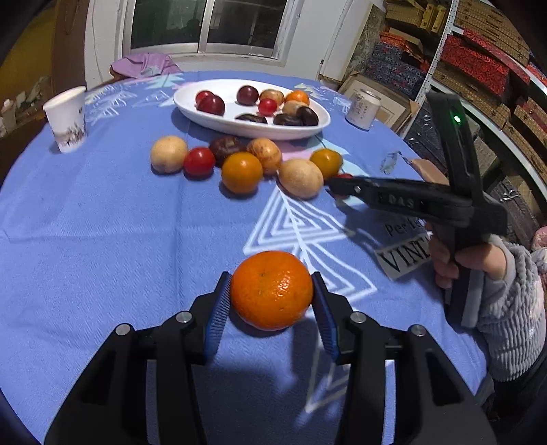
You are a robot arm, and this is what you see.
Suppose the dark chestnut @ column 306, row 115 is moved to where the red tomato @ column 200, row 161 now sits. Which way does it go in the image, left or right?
Left.

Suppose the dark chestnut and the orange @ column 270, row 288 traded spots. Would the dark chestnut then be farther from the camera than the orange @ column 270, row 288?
No.

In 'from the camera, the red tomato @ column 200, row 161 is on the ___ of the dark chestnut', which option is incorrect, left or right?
Right.

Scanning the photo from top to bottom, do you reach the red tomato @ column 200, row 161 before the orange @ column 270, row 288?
Yes.

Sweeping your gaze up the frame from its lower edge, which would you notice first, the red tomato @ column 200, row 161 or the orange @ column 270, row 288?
The orange.

